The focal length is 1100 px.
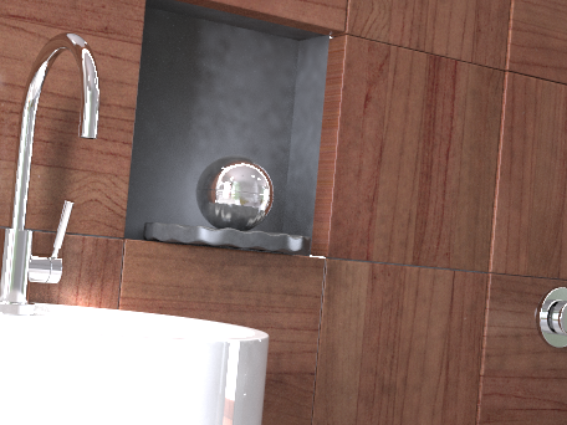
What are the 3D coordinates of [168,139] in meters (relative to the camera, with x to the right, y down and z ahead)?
(-0.16, -0.10, 1.54)

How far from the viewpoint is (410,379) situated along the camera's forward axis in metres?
1.64

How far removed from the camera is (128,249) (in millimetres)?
1377

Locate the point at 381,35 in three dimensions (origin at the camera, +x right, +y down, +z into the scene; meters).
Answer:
(0.14, -0.26, 1.60)

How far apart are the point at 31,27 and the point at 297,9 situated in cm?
39

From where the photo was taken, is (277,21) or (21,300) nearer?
(21,300)

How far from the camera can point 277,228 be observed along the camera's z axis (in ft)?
5.40

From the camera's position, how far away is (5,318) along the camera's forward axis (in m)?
1.20

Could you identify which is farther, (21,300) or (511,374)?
(511,374)

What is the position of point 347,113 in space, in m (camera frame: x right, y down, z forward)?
(0.09, -0.14, 1.57)

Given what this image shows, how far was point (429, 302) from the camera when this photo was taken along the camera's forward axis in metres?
1.66

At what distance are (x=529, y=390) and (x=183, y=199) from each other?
2.15 ft

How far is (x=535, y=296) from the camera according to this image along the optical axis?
1784 millimetres

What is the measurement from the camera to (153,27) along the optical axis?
4.99ft

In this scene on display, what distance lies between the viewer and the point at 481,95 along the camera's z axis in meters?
1.72

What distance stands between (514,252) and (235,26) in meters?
0.57

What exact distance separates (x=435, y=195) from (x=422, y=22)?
0.26 metres

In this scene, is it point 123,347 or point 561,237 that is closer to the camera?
point 123,347

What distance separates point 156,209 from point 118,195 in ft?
0.54

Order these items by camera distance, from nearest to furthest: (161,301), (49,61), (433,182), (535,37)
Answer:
(49,61), (161,301), (433,182), (535,37)

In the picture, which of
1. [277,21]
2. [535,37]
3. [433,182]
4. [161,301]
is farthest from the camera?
[535,37]

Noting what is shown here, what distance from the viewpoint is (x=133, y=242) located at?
4.53 feet

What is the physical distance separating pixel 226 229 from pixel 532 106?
0.66m
